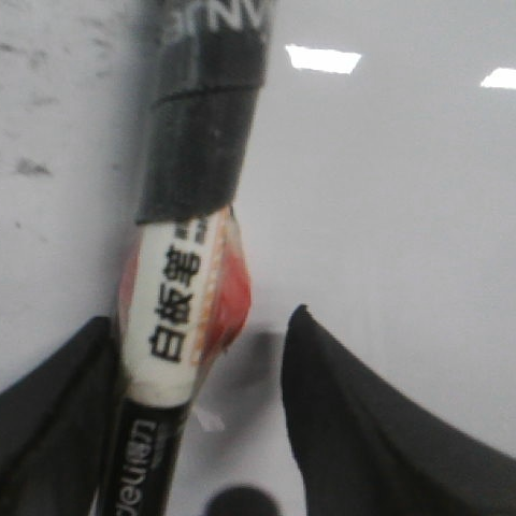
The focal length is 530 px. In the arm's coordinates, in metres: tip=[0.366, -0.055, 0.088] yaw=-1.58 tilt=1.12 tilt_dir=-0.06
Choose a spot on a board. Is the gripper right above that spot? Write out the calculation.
Board: at (421, 215)
Spot straight below the gripper: (206, 387)
Gap right in the picture ≈ 0.048 m
Gap up in the picture ≈ 0.035 m
Picture right, in the arm's axes = (cos(yaw), sin(yaw)) = (cos(-1.58), sin(-1.58)) = (-0.009, -1.000)
Picture up, in the arm's axes = (-sin(yaw), cos(yaw)) = (1.000, -0.009)
Move = gap right × picture right + gap up × picture up = 0.048 × (-0.009, -1.000) + 0.035 × (1.000, -0.009) = (0.035, -0.048) m
New position = tip + move = (0.366, -0.055) + (0.035, -0.048) = (0.401, -0.103) m
Distance to move = √(0.035² + (-0.048)²) = 0.059 m
Lined up (within 0.02 m)? 0.059 ≥ 0.02, so no
